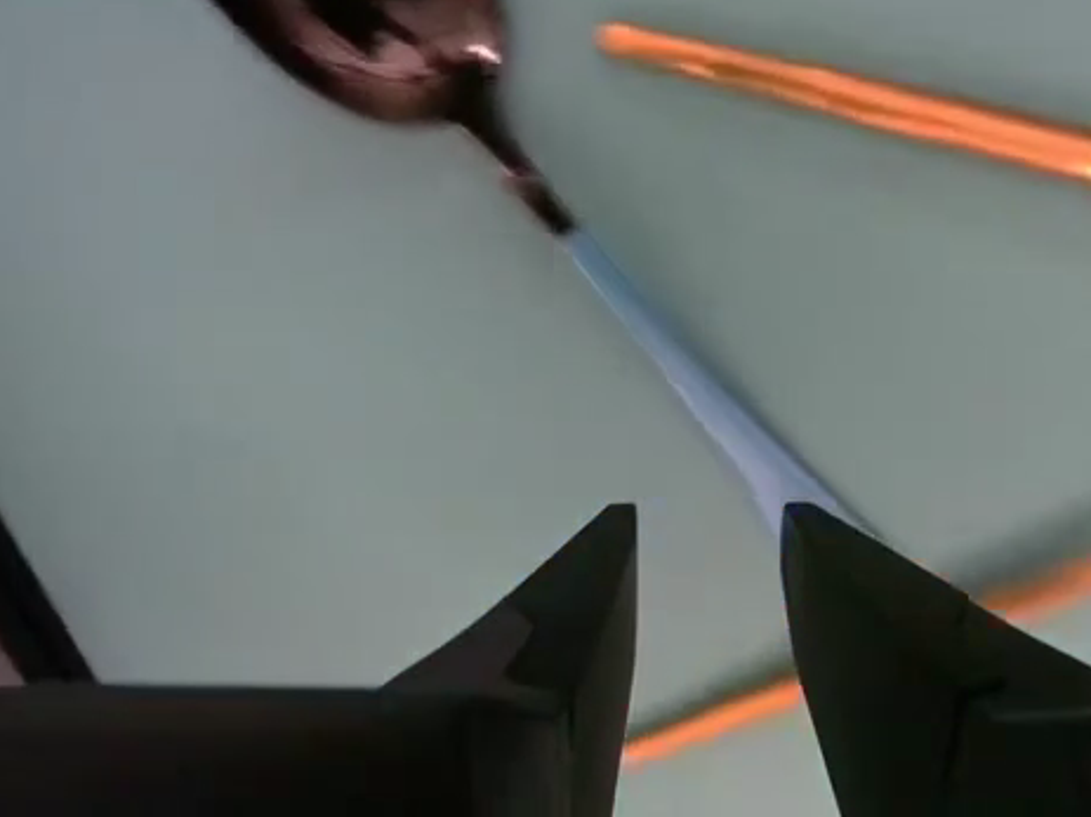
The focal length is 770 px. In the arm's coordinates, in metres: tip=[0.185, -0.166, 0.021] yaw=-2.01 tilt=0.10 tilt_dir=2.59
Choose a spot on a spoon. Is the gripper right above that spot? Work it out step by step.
Spoon: at (385, 36)
Going straight down, the gripper lands at: (691, 405)
Gap right in the picture ≈ -0.049 m
Gap up in the picture ≈ 0.065 m
Picture right, in the arm's axes = (cos(yaw), sin(yaw)) = (cos(-2.01), sin(-2.01)) = (-0.425, -0.905)
Picture up, in the arm's axes = (-sin(yaw), cos(yaw)) = (0.905, -0.425)
Move = gap right × picture right + gap up × picture up = -0.049 × (-0.425, -0.905) + 0.065 × (0.905, -0.425) = (0.080, 0.017) m
New position = tip + move = (0.185, -0.166) + (0.080, 0.017) = (0.265, -0.149) m
Distance to move = √(0.080² + 0.017²) = 0.082 m
Lined up (within 0.02 m)? 0.082 ≥ 0.02, so no
